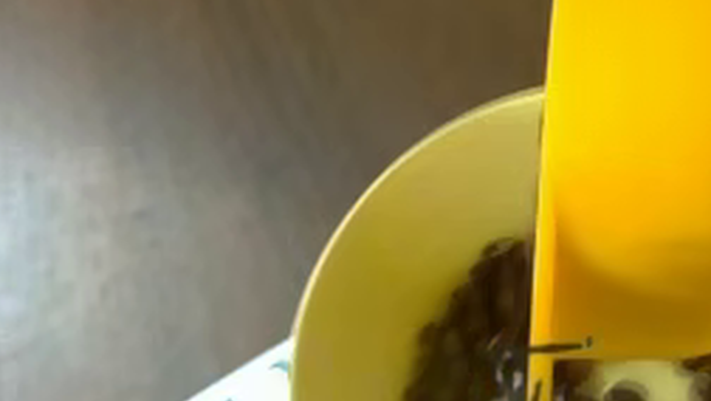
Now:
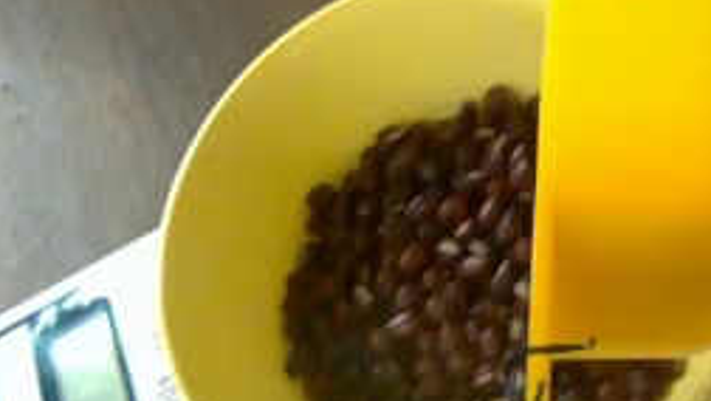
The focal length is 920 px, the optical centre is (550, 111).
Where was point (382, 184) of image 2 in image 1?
[491, 297]
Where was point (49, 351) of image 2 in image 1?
out of view
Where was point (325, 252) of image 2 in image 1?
[439, 365]
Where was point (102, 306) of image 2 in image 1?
out of view
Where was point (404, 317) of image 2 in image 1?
out of view
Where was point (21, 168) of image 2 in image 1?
[155, 287]
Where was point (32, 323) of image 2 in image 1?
out of view
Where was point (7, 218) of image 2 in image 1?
[143, 336]
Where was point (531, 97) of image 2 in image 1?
hidden
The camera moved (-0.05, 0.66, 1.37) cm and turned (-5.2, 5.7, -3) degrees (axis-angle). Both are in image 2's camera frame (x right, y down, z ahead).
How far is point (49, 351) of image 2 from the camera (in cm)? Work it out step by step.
Same point in image 1: out of view, so can't triangulate
Depth ≈ 24.1 cm
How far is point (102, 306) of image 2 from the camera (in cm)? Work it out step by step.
Same point in image 1: out of view, so can't triangulate
Depth ≈ 24.3 cm
